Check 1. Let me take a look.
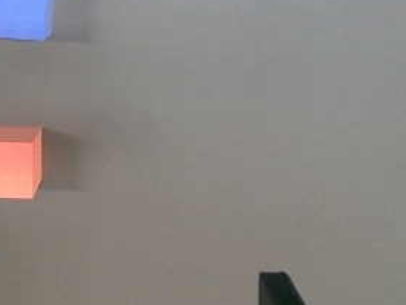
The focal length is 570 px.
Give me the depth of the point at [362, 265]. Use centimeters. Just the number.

71.7

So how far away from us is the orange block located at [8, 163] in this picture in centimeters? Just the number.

56.7

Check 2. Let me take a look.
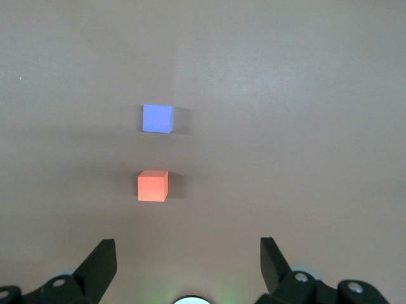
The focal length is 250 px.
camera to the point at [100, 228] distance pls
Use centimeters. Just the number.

67.1

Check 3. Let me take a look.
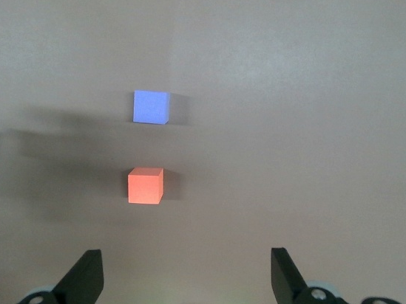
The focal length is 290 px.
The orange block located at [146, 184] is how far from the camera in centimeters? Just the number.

58.1

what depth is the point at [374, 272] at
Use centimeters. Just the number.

67.9

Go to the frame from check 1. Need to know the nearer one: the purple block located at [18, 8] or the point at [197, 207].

purple block located at [18, 8]

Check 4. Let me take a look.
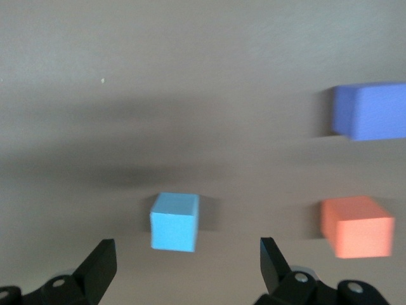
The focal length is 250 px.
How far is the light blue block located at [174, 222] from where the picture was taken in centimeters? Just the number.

32.0

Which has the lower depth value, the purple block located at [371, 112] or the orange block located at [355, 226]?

purple block

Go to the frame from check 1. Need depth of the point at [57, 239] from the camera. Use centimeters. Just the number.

66.6

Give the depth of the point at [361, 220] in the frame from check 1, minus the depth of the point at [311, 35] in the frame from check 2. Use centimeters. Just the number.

13.4

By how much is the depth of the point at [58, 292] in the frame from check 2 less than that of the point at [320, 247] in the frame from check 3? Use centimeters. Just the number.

57.1

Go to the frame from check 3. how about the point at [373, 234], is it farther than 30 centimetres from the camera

yes

